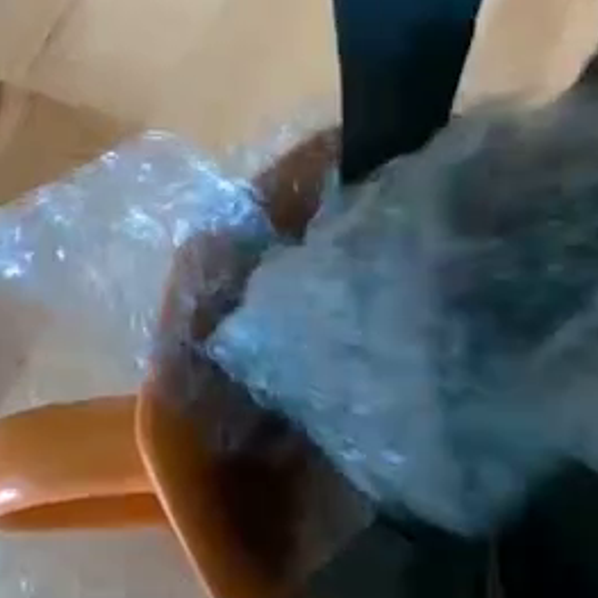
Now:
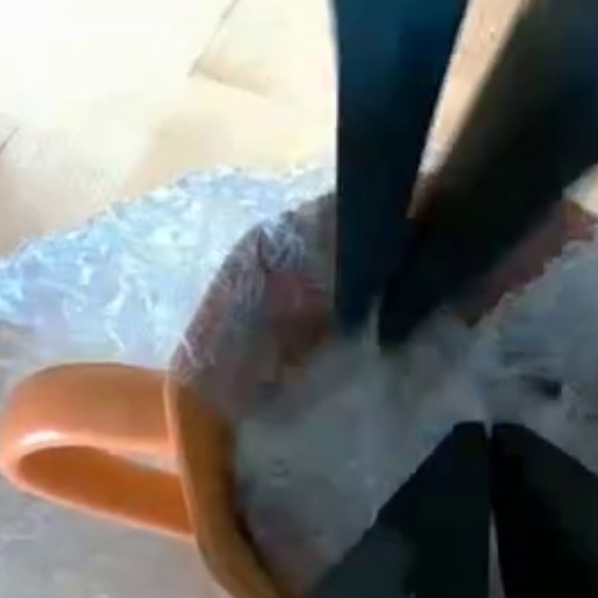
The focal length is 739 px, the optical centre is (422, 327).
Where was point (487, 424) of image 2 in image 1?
moved
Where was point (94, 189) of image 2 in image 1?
[178, 30]
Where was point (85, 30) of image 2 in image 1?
out of view
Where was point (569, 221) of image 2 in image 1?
moved
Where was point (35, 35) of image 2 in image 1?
out of view
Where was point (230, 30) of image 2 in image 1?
out of view
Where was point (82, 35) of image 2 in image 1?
out of view
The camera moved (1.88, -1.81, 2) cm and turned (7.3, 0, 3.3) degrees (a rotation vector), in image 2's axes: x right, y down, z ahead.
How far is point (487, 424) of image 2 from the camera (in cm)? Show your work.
Same point in image 1: it moved, so can't triangulate
Estimated depth ≈ 11.0 cm
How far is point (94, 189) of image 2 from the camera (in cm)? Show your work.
Same point in image 1: (178, 30)
Lens distortion: small
With the camera's turn undone = (178, 30) rotated by (-7.3, 0, -3.3) degrees = (174, 148)
Parallax in x = 174 − 94 = 80 px
Pixels from centre = 174 − 422 = -248 px
Depth = (focal length × move right − pixels from centre × move ahead) ÷ parallax = (739 × 1.88 − (-248) × 2) ÷ 80 = (1389.32 − (-496)) ÷ 80 = 1885.32 ÷ 80 = 23.6 cm
